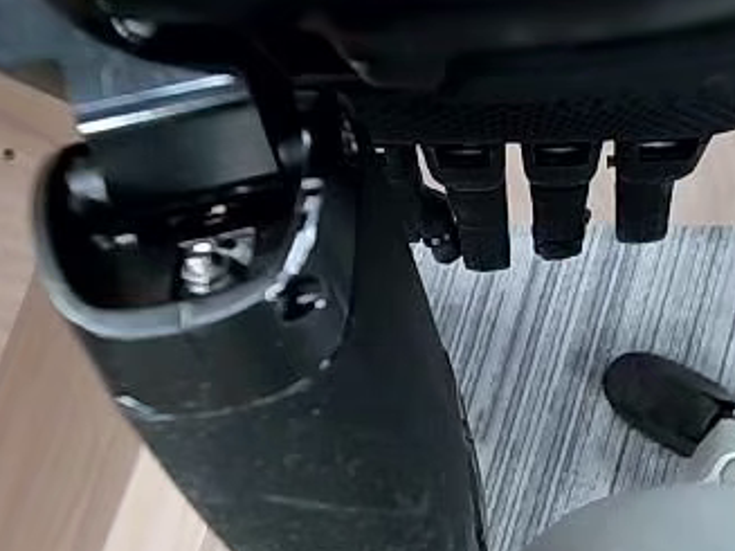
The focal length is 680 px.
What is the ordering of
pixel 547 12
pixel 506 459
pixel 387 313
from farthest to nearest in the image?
1. pixel 506 459
2. pixel 387 313
3. pixel 547 12

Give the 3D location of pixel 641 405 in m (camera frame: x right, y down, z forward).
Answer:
(0.216, 0.103, 0.505)

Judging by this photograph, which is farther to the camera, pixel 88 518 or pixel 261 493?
pixel 88 518

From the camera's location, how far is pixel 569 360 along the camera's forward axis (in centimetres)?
56.3

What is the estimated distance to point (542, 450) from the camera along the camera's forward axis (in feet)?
1.819

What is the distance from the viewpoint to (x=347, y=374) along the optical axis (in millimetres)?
72

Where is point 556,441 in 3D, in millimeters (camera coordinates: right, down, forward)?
(159, 141, 551)

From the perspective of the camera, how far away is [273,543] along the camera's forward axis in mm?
88

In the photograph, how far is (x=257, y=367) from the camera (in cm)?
6.9

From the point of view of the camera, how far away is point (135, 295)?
2.76 inches

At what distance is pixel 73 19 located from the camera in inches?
2.38

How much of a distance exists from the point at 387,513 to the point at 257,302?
3.7 centimetres

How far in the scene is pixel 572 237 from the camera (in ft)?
0.472

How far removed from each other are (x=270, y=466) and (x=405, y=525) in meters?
0.022

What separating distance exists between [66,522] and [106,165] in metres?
0.675

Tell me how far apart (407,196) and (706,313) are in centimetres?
48.5

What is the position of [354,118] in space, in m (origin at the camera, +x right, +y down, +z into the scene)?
(-0.001, -0.015, 0.068)

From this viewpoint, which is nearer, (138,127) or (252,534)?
(138,127)

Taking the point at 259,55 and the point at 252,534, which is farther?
the point at 252,534

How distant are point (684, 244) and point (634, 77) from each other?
54.1 centimetres

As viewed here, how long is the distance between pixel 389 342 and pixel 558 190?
6.3 cm

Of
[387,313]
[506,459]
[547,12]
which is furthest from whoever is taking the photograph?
[506,459]

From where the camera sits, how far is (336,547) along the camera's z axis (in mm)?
89
